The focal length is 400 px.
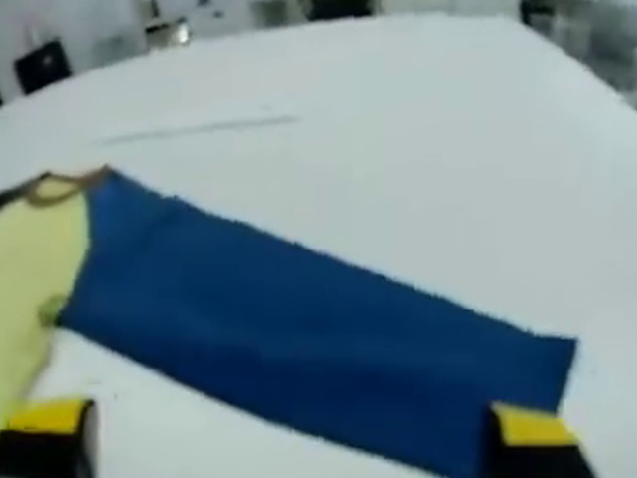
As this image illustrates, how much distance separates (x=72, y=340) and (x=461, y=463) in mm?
239

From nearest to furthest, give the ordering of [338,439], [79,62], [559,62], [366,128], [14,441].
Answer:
1. [14,441]
2. [338,439]
3. [366,128]
4. [559,62]
5. [79,62]

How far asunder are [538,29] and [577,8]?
391 mm

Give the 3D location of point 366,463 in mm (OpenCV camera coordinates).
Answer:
(22, 97, 149)

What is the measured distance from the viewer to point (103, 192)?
359 mm

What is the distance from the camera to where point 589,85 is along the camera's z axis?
43.0 centimetres

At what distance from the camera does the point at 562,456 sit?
0.072 meters

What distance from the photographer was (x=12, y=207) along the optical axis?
375mm

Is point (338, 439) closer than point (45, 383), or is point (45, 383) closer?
point (338, 439)

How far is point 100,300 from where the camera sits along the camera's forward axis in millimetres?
238

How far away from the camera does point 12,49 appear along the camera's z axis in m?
2.064

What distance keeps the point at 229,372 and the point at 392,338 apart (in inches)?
3.38

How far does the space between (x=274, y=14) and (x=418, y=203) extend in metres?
2.642

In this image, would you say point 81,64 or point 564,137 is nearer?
point 564,137

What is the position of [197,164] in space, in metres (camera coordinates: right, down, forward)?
(-0.122, -0.076, 0.380)

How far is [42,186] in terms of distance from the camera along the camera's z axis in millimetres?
400

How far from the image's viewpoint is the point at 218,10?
6.679 ft

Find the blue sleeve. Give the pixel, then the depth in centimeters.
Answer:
[302,330], 20.9 centimeters
